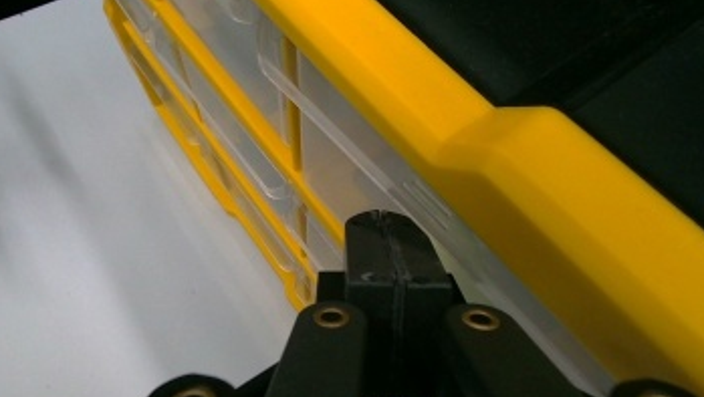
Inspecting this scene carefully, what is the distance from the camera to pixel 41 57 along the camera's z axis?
18.61 inches

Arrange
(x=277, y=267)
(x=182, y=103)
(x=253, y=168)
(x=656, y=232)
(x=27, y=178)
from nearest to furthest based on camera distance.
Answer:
(x=656, y=232) → (x=253, y=168) → (x=182, y=103) → (x=277, y=267) → (x=27, y=178)

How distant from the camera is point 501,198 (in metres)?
0.065

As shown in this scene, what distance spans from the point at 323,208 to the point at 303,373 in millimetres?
121

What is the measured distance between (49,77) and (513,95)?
0.532 m

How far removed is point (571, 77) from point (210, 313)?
340 millimetres

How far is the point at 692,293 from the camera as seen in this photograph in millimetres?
56

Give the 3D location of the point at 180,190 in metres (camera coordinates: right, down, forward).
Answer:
(-0.162, -0.007, 0.409)

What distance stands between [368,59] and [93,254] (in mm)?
379

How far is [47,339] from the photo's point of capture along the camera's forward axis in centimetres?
33.8

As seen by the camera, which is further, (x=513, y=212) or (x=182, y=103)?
(x=182, y=103)

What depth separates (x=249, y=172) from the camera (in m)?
0.256

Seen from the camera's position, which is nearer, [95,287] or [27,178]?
[95,287]

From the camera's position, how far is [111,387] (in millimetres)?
324

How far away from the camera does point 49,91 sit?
0.452m

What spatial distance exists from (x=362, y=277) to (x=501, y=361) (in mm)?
30

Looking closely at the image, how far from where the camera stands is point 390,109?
0.078 meters

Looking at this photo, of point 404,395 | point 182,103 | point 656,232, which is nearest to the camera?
point 656,232

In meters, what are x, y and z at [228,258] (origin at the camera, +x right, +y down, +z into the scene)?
(-0.108, 0.053, 0.380)

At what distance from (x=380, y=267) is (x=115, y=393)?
12.96 inches

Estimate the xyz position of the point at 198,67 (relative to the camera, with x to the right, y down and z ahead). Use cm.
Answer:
(-7.3, -6.2, 20.7)

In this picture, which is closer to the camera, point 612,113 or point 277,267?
point 612,113

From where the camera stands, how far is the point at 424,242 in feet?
0.327
